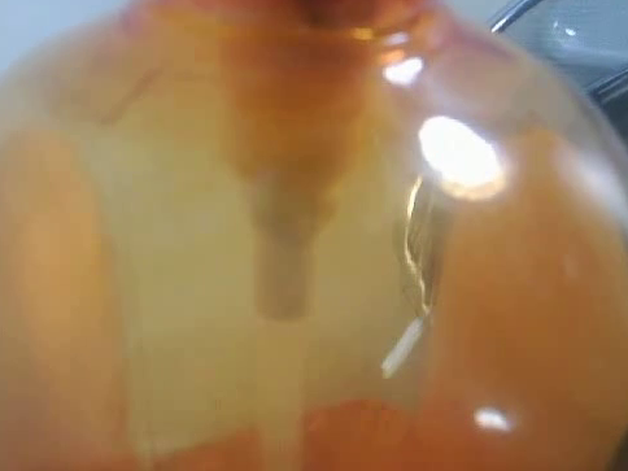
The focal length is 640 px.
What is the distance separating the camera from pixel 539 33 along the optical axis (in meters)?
0.250

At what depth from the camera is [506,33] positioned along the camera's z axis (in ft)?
0.818

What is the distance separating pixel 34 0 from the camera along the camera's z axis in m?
0.391

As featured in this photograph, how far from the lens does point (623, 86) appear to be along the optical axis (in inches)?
8.21

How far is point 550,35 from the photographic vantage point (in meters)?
0.250

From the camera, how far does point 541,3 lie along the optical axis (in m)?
0.247
